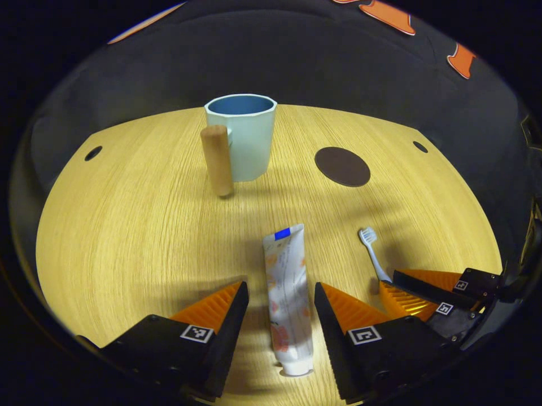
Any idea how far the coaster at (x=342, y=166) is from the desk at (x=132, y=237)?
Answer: Around 333 mm, point to point.
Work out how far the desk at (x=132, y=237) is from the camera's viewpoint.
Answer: Maybe 180 mm.
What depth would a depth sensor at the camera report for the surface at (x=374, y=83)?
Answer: About 305 mm from the camera.
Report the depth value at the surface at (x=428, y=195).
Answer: That's 265 mm.
